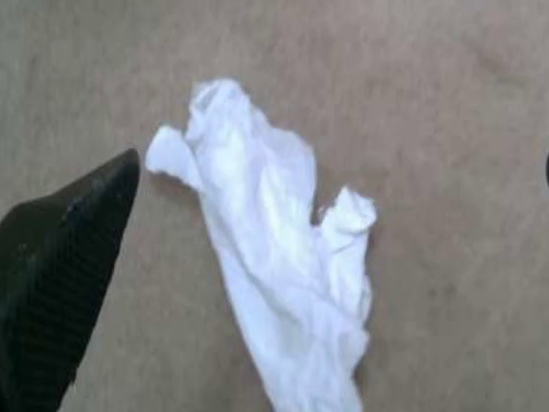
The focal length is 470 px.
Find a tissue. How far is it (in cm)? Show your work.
Pixel: (280, 258)
Opposite edges: (228, 297), (374, 223)
Span in pixels = √((374 − 228)² + (297 − 223)²) = 164 px
Physical span ≈ 7.7 cm
Distance = focal length × physical span / span in pixels = 470 × 7.7 / 164 = 22.1 cm
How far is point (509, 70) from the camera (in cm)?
29.6
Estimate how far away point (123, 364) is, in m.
0.208
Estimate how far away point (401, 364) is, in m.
0.223
